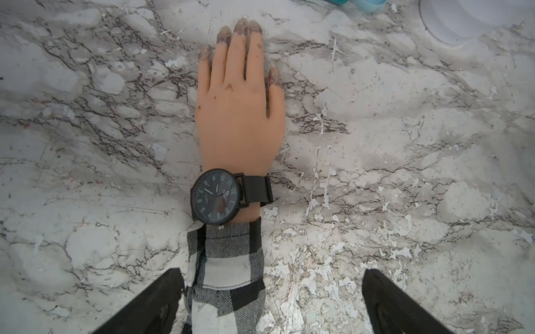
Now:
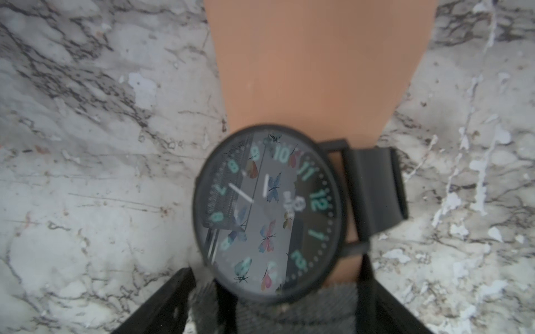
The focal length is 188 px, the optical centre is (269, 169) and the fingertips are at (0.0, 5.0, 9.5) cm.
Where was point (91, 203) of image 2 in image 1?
[124, 210]
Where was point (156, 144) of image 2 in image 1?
[164, 178]
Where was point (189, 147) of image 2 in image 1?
[182, 179]
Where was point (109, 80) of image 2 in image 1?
[142, 146]
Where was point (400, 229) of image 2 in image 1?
[290, 217]
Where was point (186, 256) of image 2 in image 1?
[177, 238]
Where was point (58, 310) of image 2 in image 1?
[93, 277]
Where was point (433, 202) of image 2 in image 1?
[305, 203]
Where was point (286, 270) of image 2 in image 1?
[223, 214]
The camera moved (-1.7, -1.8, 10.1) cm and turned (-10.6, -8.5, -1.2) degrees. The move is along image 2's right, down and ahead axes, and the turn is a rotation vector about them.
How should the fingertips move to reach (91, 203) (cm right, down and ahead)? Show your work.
Same point in image 1: (124, 210)
Lens distortion: small
Without the rotation = (124, 210) rotated by (10.6, 8.5, 1.2) degrees = (166, 170)
Shift in x = 166 − 91 = 75 px
Pixels from centre = 166 − 269 = -103 px
Depth = (focal length × move right − pixels from centre × move ahead) ÷ shift = (188 × (-1.7) − (-103) × 10.1) ÷ 75 = (-319.6 − (-1040.3)) ÷ 75 = 720.7 ÷ 75 = 9.6 cm
Right of the camera = (x − centre x) × depth ÷ focal length = (91 − 269) × 9.6 ÷ 188 = -9.1 cm
Down from the camera = (y − centre y) × depth ÷ focal length = (203 − 169) × 9.6 ÷ 188 = 1.7 cm
Offset = (right, down, depth) − fingertips = (-9.1, 1.7, 9.6) − (0.0, 5.0, 9.5) = (-9.1, -3.3, 0.1) cm
Between the fingers? no
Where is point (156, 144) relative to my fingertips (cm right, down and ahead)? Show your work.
Same point in image 1: (164, 178)
Lens distortion: small
Without the rotation = (164, 178) rotated by (10.6, 8.5, 1.2) degrees = (198, 142)
Shift in x = 198 − 156 = 42 px
Pixels from centre = 198 − 269 = -71 px
Depth = (focal length × move right − pixels from centre × move ahead) ÷ shift = (188 × (-1.7) − (-71) × 10.1) ÷ 42 = (-319.6 − (-717.1)) ÷ 42 = 397.5 ÷ 42 = 9.5 cm
Right of the camera = (x − centre x) × depth ÷ focal length = (156 − 269) × 9.5 ÷ 188 = -5.7 cm
Down from the camera = (y − centre y) × depth ÷ focal length = (144 − 169) × 9.5 ÷ 188 = -1.3 cm
Offset = (right, down, depth) − fingertips = (-5.7, -1.3, 9.5) − (0.0, 5.0, 9.5) = (-5.7, -6.3, 0.0) cm
Between the fingers? no
